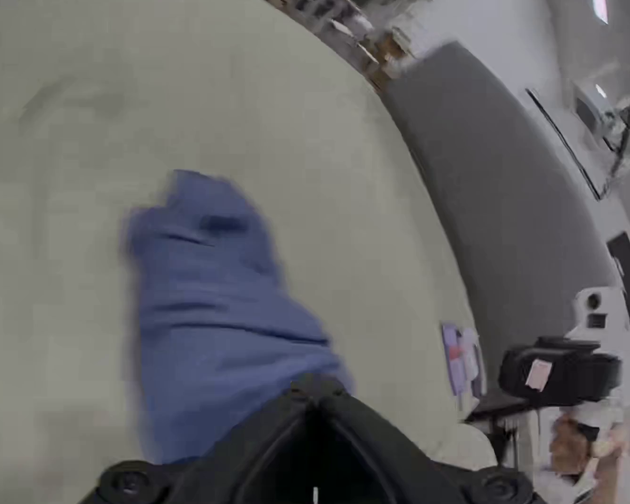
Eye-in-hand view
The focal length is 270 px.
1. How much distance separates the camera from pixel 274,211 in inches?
Its depth is about 13.5 inches.
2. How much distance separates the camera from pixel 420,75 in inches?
Its depth is about 42.1 inches.
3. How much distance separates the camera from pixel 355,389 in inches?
Its depth is about 12.2 inches.
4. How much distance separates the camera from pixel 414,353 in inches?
Its depth is about 18.3 inches.
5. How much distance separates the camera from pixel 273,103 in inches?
Its depth is about 17.9 inches.
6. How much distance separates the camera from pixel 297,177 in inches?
Its depth is about 16.2 inches.
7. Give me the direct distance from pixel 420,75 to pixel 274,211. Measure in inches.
Close to 48.3 inches.
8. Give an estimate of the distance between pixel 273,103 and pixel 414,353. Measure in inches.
Straight line: 21.4 inches.
